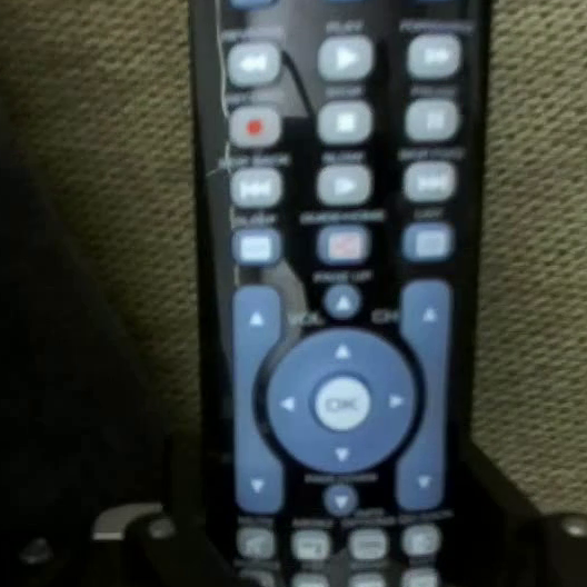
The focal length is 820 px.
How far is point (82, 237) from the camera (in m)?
0.21
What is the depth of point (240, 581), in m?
0.10
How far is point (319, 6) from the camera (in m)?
0.12
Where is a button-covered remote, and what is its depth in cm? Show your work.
Position in the image: (340, 53)
Edge pixels: (202, 317), (474, 317)
Apparent size = 474 - 202 = 272 px
True size ~ 4.6 cm
Distance = focal length * true size / apparent size = 820 * 4.6 / 272 = 13.9 cm
